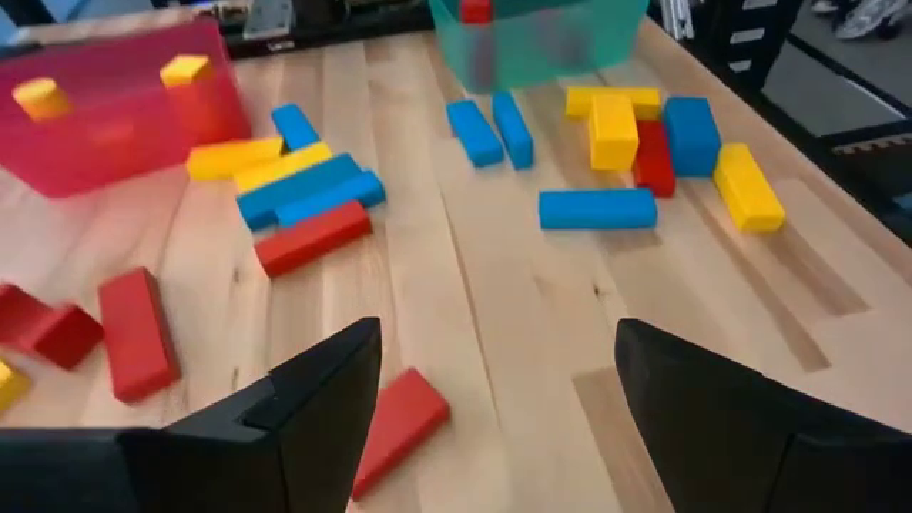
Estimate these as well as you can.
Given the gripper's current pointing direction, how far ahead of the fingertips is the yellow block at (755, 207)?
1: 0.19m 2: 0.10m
1
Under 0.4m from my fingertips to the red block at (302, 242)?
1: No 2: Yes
2
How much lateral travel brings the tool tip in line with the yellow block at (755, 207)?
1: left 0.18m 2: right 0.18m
2
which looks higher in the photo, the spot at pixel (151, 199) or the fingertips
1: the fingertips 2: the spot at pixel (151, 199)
2
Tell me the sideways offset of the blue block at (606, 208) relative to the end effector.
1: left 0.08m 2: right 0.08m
2
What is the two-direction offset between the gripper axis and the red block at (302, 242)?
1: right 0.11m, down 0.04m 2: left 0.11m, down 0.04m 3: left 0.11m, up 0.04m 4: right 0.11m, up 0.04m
2
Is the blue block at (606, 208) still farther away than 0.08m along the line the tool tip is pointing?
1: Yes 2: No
1
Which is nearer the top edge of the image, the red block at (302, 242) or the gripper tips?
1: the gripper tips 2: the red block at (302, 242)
2
